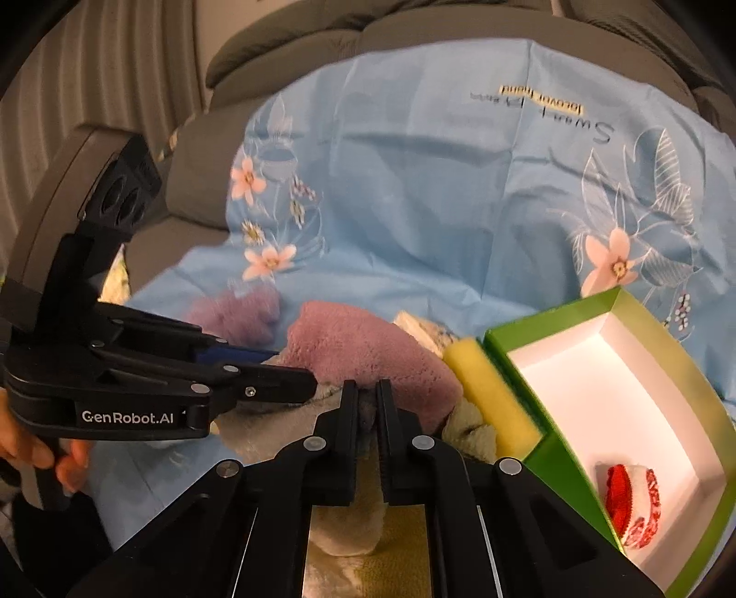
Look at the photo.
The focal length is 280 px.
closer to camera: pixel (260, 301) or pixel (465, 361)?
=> Comparing pixel (260, 301) with pixel (465, 361), the nearer to the camera is pixel (465, 361).
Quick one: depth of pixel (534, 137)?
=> The camera's distance to pixel (534, 137) comes out to 8.7 inches.
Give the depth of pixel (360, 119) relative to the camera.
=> Pixel (360, 119) is at a depth of 13.0 inches.
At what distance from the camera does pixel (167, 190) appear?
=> The camera is separated from pixel (167, 190) by 27.9 inches.
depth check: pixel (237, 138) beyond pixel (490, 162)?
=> yes
